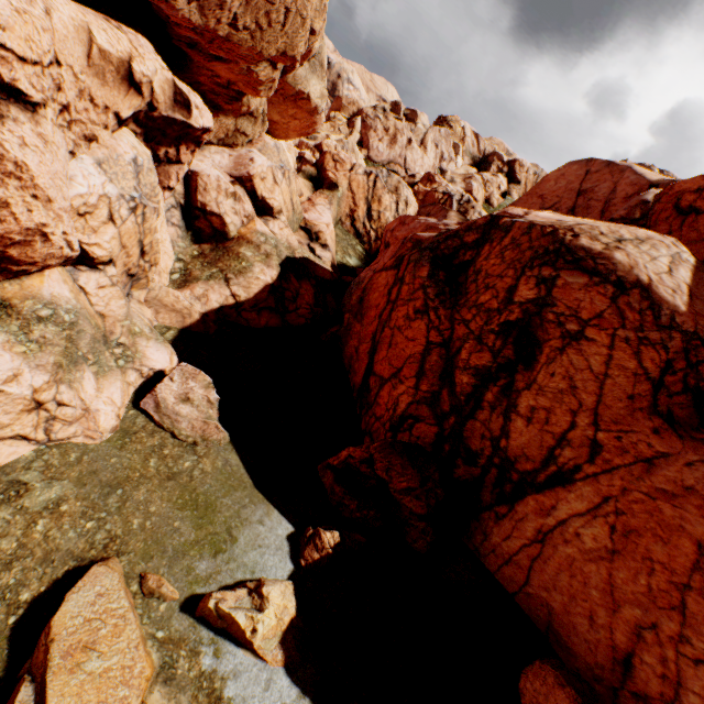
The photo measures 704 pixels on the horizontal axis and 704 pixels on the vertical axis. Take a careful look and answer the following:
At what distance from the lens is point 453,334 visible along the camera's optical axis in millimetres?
13703

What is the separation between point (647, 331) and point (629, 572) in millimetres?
7112

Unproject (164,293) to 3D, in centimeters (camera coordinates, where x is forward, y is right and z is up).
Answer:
(1711, -912, 286)

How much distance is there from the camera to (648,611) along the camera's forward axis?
9.62 meters

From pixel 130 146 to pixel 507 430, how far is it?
1735 centimetres

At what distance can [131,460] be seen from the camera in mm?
11359

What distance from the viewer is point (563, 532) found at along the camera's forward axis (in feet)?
37.4

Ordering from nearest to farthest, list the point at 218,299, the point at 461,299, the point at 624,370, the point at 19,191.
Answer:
the point at 19,191 < the point at 624,370 < the point at 461,299 < the point at 218,299

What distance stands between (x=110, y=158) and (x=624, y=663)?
72.1 ft

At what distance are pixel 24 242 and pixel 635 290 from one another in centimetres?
1775

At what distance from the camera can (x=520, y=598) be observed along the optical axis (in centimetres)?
1167

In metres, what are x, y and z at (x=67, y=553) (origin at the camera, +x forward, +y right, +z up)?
(8.75, -7.07, -5.02)

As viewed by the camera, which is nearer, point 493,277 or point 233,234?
point 493,277

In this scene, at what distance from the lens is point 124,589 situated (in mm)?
8266

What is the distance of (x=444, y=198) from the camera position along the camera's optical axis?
4359cm

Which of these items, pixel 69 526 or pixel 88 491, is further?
pixel 88 491

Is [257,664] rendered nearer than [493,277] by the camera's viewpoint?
Yes

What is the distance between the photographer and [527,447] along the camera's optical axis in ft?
41.2

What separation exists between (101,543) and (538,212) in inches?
791

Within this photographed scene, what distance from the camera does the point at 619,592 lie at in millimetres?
10141

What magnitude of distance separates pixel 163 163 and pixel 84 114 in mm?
7436

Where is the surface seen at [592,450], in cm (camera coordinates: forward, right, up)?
(1138, 777, -318)

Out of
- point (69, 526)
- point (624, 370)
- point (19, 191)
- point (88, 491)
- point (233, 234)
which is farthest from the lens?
point (233, 234)
